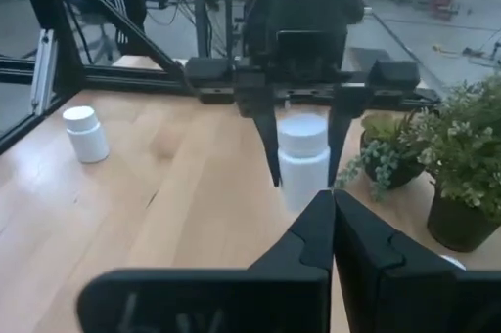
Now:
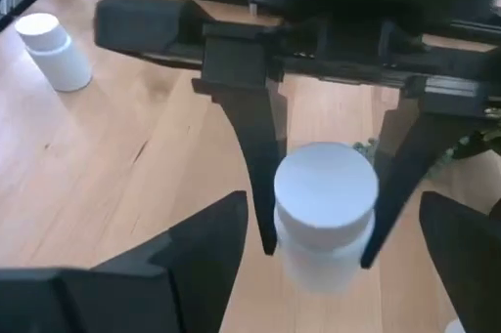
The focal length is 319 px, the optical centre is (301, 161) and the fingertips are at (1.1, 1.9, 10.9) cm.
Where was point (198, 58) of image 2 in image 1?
[231, 86]
